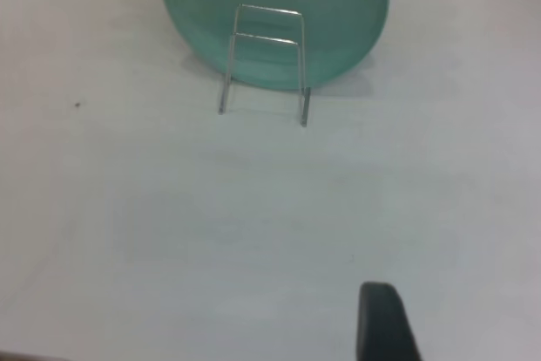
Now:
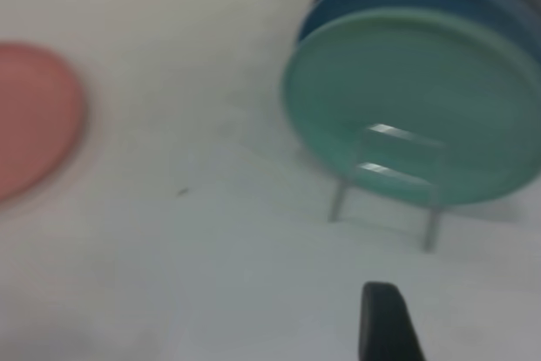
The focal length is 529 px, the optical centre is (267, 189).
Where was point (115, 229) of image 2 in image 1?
[13, 139]
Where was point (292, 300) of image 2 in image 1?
[192, 177]
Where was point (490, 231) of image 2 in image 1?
[353, 106]
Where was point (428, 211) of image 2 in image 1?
[301, 96]
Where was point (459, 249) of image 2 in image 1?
[329, 122]
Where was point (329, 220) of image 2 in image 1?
[218, 112]
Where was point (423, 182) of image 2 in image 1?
[294, 68]
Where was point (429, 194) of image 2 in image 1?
[299, 79]
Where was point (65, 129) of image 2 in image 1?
out of view
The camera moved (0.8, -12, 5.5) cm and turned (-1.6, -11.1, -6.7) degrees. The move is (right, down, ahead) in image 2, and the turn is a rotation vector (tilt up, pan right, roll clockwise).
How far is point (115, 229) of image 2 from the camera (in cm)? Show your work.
Same point in image 1: (13, 139)
Lens distortion: small
With the camera's turn undone = (13, 139) rotated by (1.6, 11.1, 6.7) degrees = (137, 106)
Parallax in y = 106 - 229 = -123 px
Pixels from centre = 106 - 189 = -83 px
Depth = (focal length * move down - pixels from centre * move ahead) / parallax = (529 * (-12) - (-83) * 5.5) / (-123) = (-6348 - (-456.5)) / (-123) = -5891.5 / (-123) = 47.9 cm
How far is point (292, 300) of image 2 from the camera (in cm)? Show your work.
Same point in image 1: (192, 177)
Lens distortion: small
With the camera's turn undone = (192, 177) rotated by (1.6, 11.1, 6.7) degrees = (298, 160)
Parallax in y = 160 - 300 = -140 px
Pixels from centre = 160 - 189 = -29 px
Depth = (focal length * move down - pixels from centre * move ahead) / parallax = (529 * (-12) - (-29) * 5.5) / (-140) = (-6348 - (-159.5)) / (-140) = -6188.5 / (-140) = 44.2 cm
